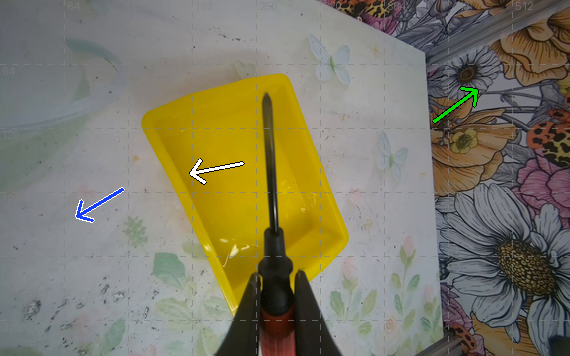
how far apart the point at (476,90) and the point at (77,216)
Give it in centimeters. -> 83.1
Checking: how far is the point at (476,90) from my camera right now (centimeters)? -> 51.9
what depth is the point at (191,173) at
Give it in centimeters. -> 26.8
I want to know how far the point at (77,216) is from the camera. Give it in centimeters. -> 22.0
